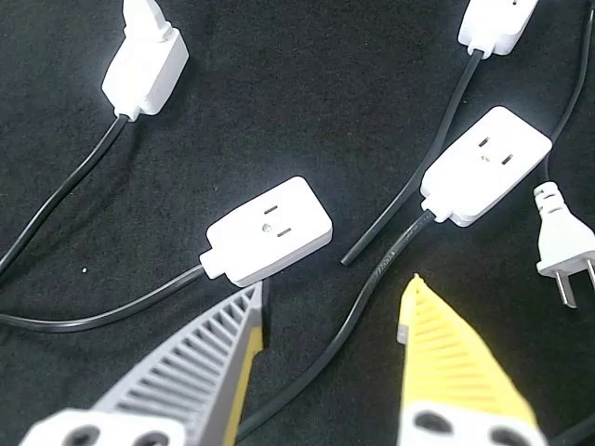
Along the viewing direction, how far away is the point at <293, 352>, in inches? About 7.0 in
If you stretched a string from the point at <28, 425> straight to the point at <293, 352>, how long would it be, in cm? About 11.8 cm
